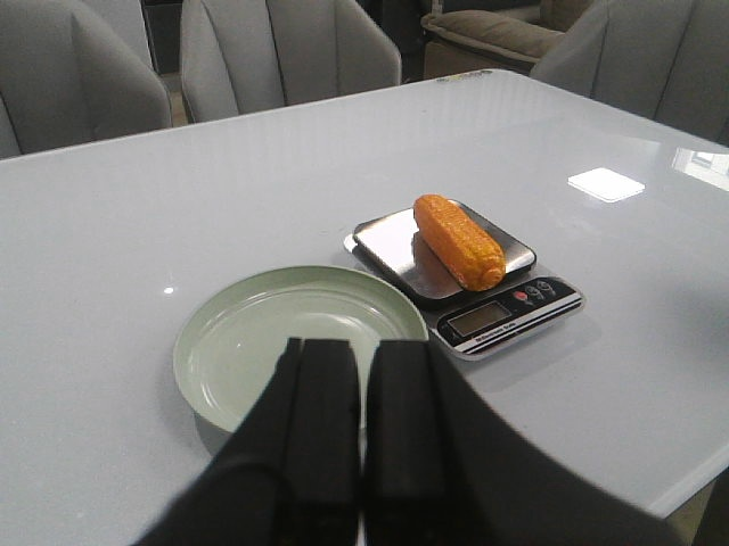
Which is nearer to us in this shot, the surface at (210, 523) or the surface at (608, 188)? Use a full sentence.

The nearer to the camera, of the surface at (210, 523) and the surface at (608, 188), is the surface at (210, 523).

Estimate the camera's range to the surface at (359, 32). Use a full sentence.

Relative to the camera, the surface at (359, 32) sits at a depth of 122.9 centimeters.

What's the depth of the surface at (589, 300) in this frame? Use a full sentence.

From the viewpoint of this photo, the surface at (589, 300) is 53.3 centimeters away.

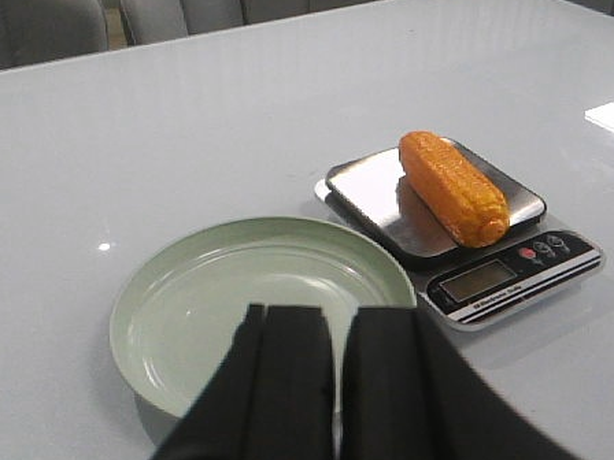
Which is nearer to us in this shot, the surface at (21, 151) or the surface at (543, 308)? Use a full sentence.

The nearer to the camera, of the surface at (21, 151) and the surface at (543, 308), is the surface at (543, 308).

Estimate the camera's range to the surface at (241, 74). Use a full sentence.

Relative to the camera, the surface at (241, 74) sits at a depth of 82.6 centimeters.

What's the depth of the surface at (574, 384) in this frame? Use a full sentence.

From the viewpoint of this photo, the surface at (574, 384) is 42.5 centimeters away.

